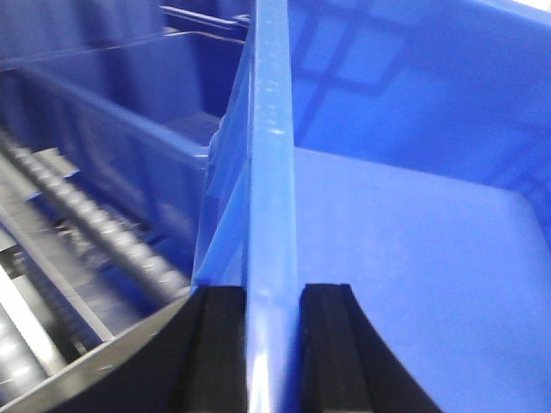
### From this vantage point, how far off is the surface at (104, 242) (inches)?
Approximately 20.9 in.

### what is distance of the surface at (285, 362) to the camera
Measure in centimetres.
Depth: 8.8 cm.

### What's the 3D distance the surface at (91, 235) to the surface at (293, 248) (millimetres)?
492 mm

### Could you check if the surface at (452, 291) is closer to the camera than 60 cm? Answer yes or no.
Yes

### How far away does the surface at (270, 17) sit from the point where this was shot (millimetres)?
Roughly 192 mm from the viewpoint.

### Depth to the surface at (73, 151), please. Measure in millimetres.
Estimated at 635 mm.

